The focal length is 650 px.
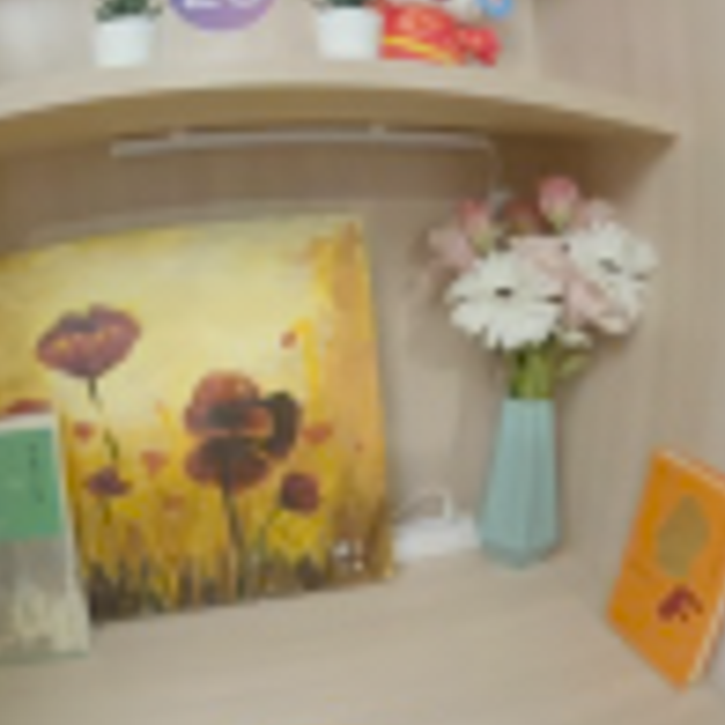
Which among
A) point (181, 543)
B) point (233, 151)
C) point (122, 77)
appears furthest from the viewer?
point (233, 151)

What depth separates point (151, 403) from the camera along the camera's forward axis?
62.4cm

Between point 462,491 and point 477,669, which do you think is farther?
point 462,491

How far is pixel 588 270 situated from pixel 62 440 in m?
0.54

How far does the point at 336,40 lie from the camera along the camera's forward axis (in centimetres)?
48.3

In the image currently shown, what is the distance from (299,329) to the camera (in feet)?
2.17

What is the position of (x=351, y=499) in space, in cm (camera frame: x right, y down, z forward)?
(-1.1, 14.3, 67.5)

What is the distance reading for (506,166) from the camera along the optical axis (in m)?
0.78

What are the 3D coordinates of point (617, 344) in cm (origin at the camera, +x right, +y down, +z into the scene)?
(27.2, -3.1, 65.9)

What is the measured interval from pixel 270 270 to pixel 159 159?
0.577ft

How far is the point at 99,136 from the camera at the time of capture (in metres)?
0.57

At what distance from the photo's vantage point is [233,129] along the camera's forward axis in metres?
0.64

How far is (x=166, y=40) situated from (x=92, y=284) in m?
0.28

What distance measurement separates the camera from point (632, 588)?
57.1cm

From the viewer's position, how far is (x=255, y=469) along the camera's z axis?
649 mm

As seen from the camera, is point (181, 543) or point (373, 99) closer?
point (373, 99)

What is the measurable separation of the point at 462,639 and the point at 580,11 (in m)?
0.71

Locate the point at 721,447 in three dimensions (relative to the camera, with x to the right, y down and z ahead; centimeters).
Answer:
(32.3, 5.9, 51.6)

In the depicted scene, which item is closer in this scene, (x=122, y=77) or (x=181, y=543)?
(x=122, y=77)

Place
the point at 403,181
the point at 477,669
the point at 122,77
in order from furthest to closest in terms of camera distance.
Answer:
the point at 403,181
the point at 477,669
the point at 122,77

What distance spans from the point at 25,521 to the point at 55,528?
3.1 centimetres

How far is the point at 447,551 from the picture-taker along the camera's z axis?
0.76m

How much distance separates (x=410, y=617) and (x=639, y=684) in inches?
9.68
